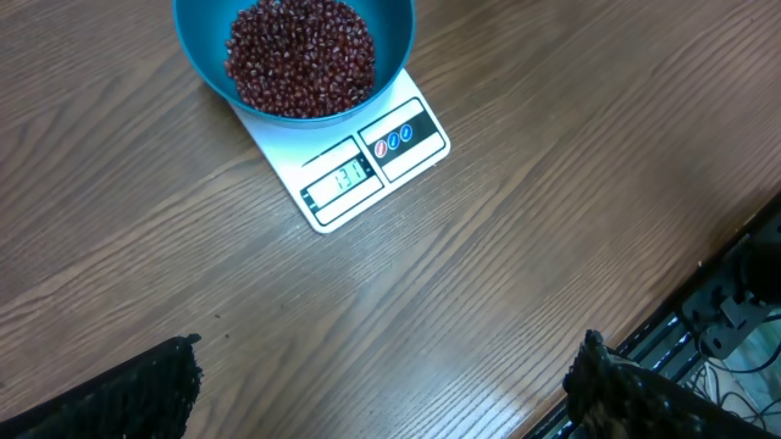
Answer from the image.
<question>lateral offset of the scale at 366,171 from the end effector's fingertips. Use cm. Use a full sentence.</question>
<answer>To line the gripper up with the scale at 366,171, it needs to move 2.3 cm left.</answer>
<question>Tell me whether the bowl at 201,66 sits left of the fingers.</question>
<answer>Yes.</answer>
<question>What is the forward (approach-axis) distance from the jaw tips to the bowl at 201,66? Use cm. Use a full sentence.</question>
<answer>The forward distance from the fingertips along the tool axis to the bowl at 201,66 is 21.9 cm.</answer>
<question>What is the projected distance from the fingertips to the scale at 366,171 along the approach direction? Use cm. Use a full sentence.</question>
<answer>The scale at 366,171 lies ahead of the gripper tips, along the gripper axis, by 27.3 cm.</answer>
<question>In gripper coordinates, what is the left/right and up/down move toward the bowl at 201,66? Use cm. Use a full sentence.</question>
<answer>The in-plane displacement from the gripper axis to the bowl at 201,66 amounts to 13.0 cm left and 4.8 cm up.</answer>
